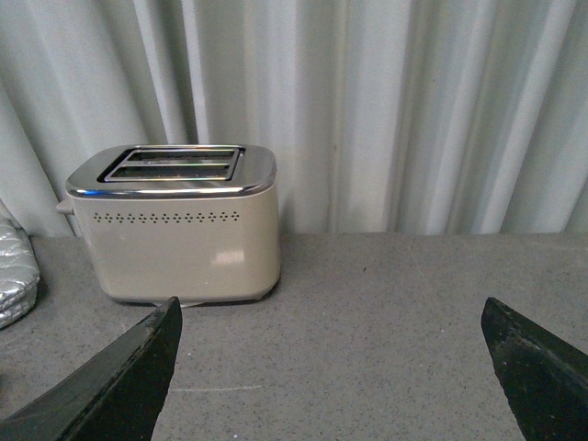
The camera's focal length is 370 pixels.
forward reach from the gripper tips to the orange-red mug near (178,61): Not in the image.
